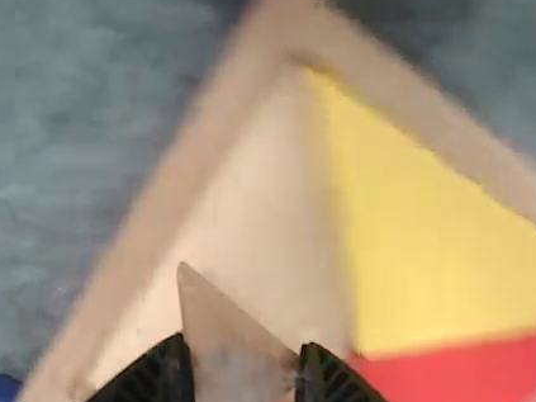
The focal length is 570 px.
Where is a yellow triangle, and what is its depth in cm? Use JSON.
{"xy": [445, 266], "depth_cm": 13.4}
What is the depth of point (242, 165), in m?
0.124
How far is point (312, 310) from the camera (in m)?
0.144
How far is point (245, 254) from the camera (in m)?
0.136
